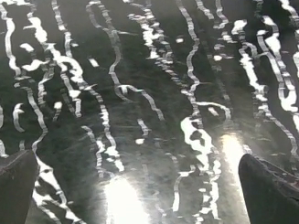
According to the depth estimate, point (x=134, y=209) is 35.1 cm from the camera.
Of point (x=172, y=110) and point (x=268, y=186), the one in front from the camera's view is point (x=268, y=186).
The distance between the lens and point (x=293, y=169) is 40.6 cm.
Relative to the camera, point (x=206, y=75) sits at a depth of 40.6 cm.
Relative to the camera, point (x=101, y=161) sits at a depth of 35.4 cm.
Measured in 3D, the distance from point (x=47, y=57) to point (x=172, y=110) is 14.1 cm.
